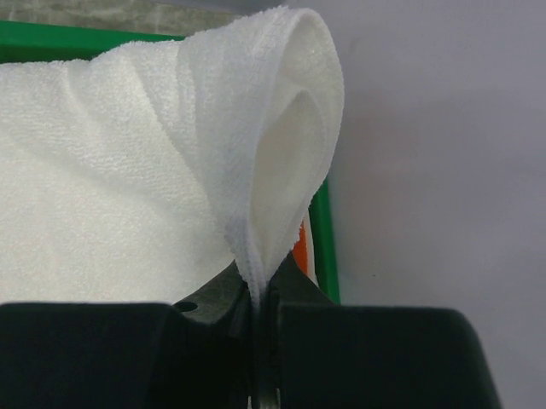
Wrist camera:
Estimate how far from the lens the point at (340, 148) is. -> roughly 9.7 inches
Distance from the point at (502, 328) to the point at (74, 163)? -> roughly 8.9 inches
Camera distance of the point at (141, 325)? -> roughly 1.3 inches
How far is the point at (165, 161) located from the point at (311, 297)? -> roughly 4.0 inches
What depth does the camera see the point at (165, 161) at? -> roughly 6.0 inches
What depth does the camera see the point at (502, 328) at? -> roughly 6.6 inches
